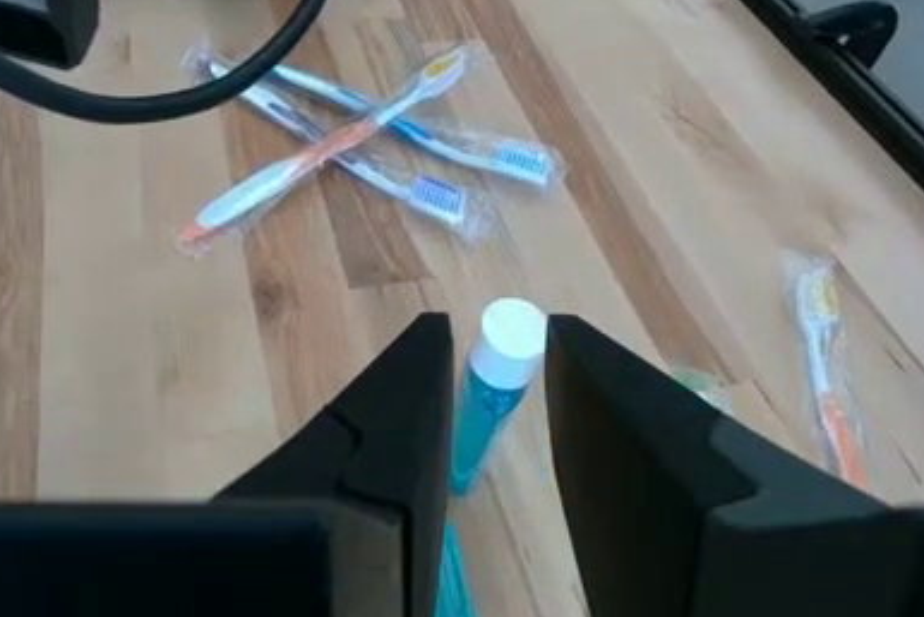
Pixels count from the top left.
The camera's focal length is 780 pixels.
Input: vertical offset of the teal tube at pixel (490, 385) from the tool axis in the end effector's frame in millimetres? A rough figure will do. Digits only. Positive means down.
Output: 85
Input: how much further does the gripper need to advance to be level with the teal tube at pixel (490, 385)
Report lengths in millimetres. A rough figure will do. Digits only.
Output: 120
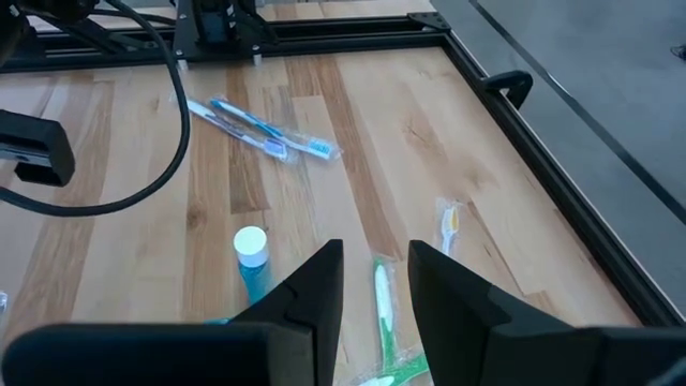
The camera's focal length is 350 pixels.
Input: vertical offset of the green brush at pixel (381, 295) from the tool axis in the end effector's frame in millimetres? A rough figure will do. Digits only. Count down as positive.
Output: 137
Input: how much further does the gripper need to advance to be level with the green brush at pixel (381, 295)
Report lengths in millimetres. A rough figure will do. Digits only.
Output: 162
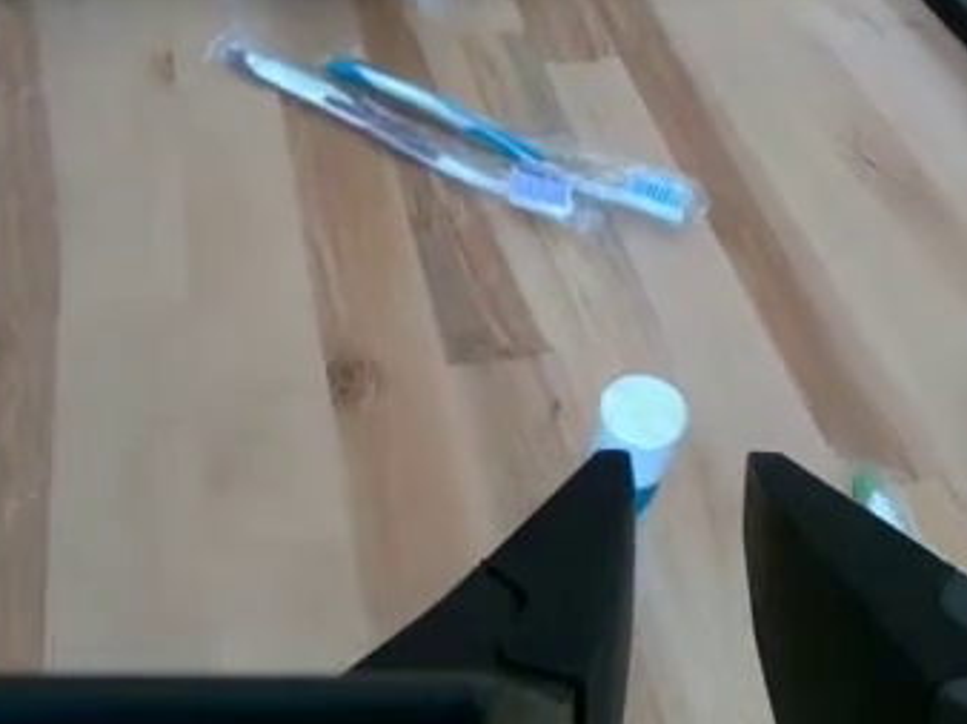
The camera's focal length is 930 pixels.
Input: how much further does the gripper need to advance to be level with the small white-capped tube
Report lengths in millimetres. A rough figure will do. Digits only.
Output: 114
